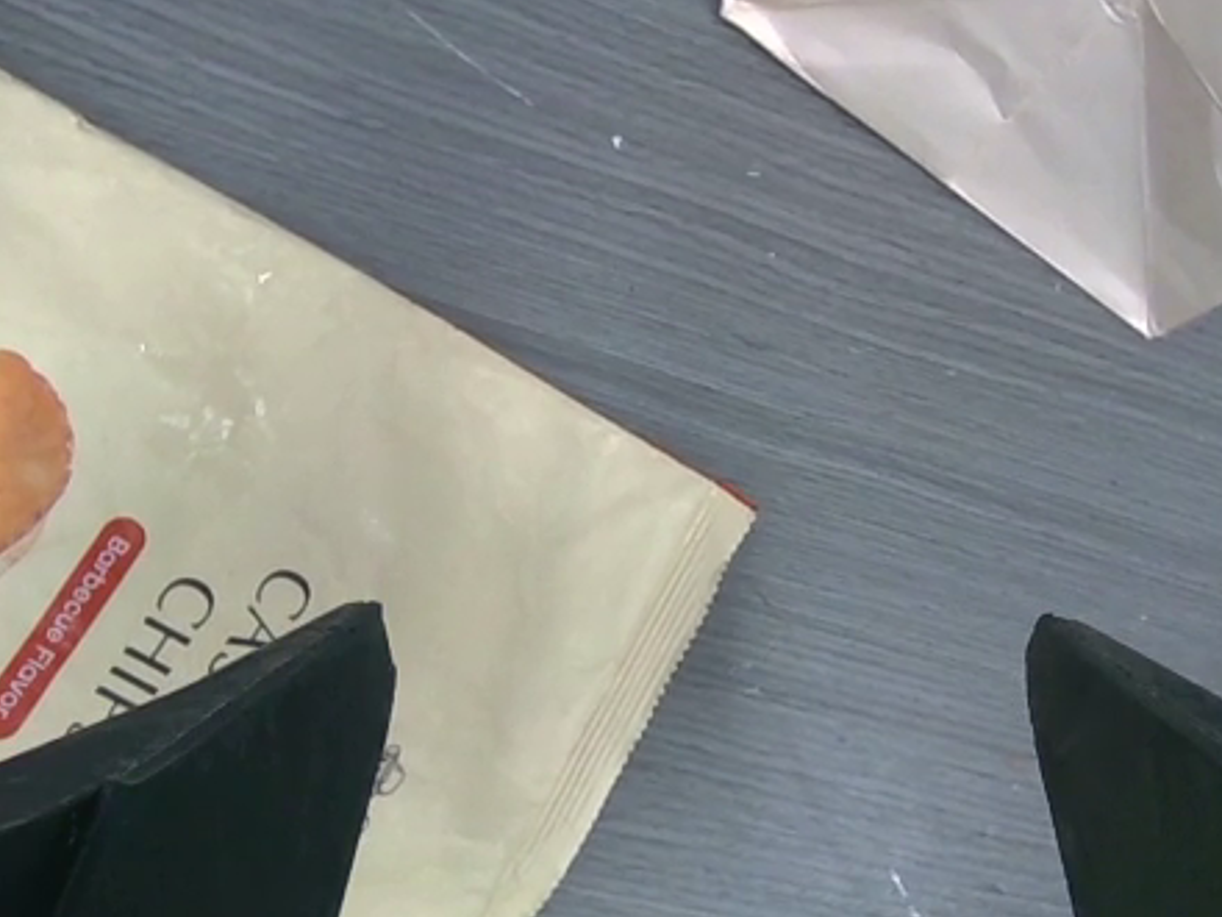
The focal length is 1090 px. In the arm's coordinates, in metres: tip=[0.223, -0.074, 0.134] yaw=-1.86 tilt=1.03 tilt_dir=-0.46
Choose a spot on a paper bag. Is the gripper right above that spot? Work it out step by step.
Paper bag: at (1187, 59)
Going straight down, the gripper lands at: (582, 639)
Offset right in the picture ≈ 0.118 m
Offset up in the picture ≈ 0.126 m
Picture right, in the arm's axes = (cos(yaw), sin(yaw)) = (cos(-1.86), sin(-1.86)) = (-0.285, -0.958)
Picture up, in the arm's axes = (-sin(yaw), cos(yaw)) = (0.958, -0.285)
Move = offset right × picture right + offset up × picture up = 0.118 × (-0.285, -0.958) + 0.126 × (0.958, -0.285) = (0.087, -0.149) m
New position = tip + move = (0.223, -0.074) + (0.087, -0.149) = (0.310, -0.223) m
Distance to move = √(0.087² + (-0.149)²) = 0.173 m
Lined up (within 0.02 m)? 0.173 ≥ 0.02, so no
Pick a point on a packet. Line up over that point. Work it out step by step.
Packet: at (145, 434)
Going straight down, the gripper lands at: (582, 639)
Offset right in the picture ≈ -0.095 m
Offset up in the picture ≈ 0.041 m
Picture right, in the arm's axes = (cos(yaw), sin(yaw)) = (cos(-1.86), sin(-1.86)) = (-0.285, -0.958)
Picture up, in the arm's axes = (-sin(yaw), cos(yaw)) = (0.958, -0.285)
Move = offset right × picture right + offset up × picture up = -0.095 × (-0.285, -0.958) + 0.041 × (0.958, -0.285) = (0.066, 0.079) m
New position = tip + move = (0.223, -0.074) + (0.066, 0.079) = (0.289, 0.005) m
Distance to move = √(0.066² + 0.079²) = 0.103 m
Lined up to begin with (within 0.02 m)? 0.103 ≥ 0.02, so no
